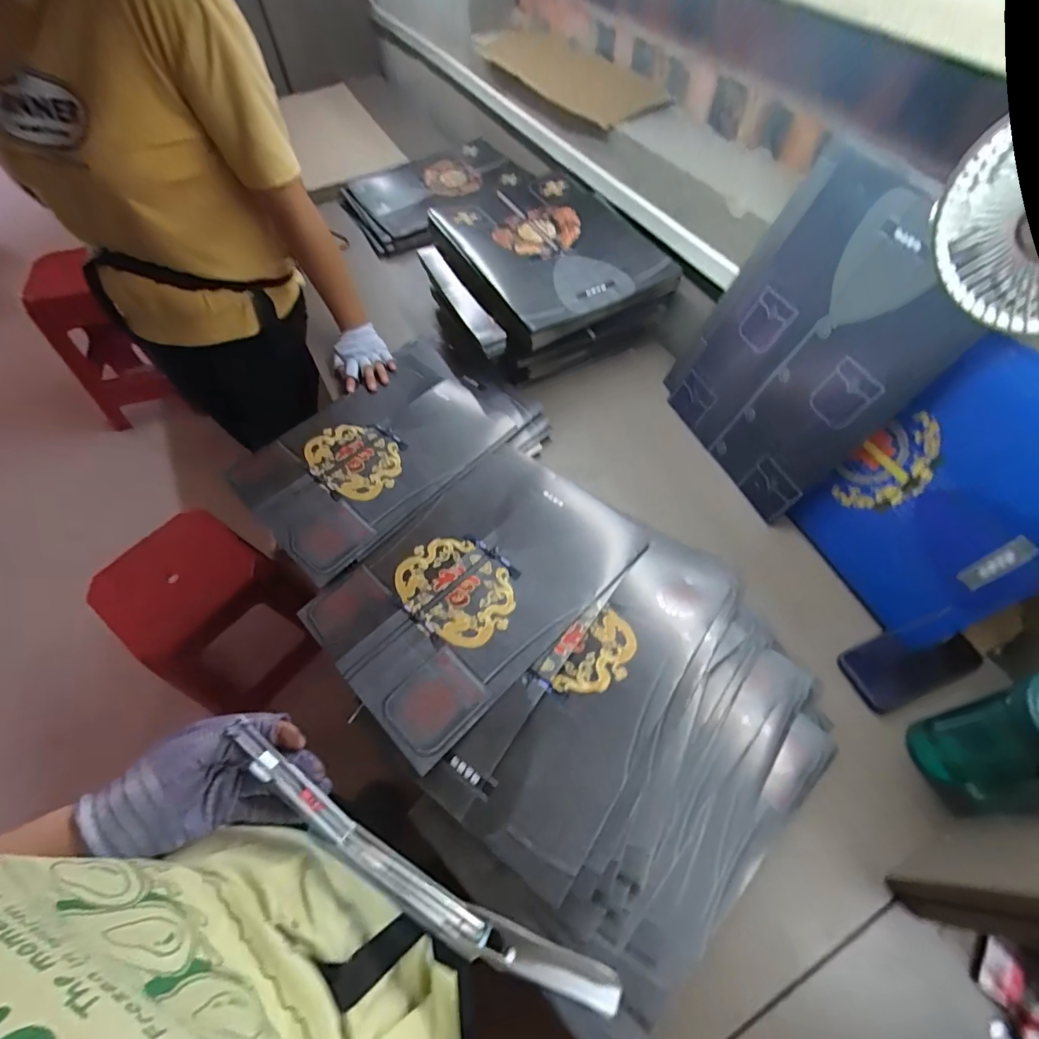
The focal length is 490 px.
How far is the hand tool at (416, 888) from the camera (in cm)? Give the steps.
Opposite edges: (227, 733), (619, 1005)
Physical size across the view ≈ 34.7 cm
Apparent size = √((619 - 227)² + (1005 - 733)²) = 477 px
Distance = focal length × physical size / apparent size = 490 × 34.7 / 477 = 35.6 cm
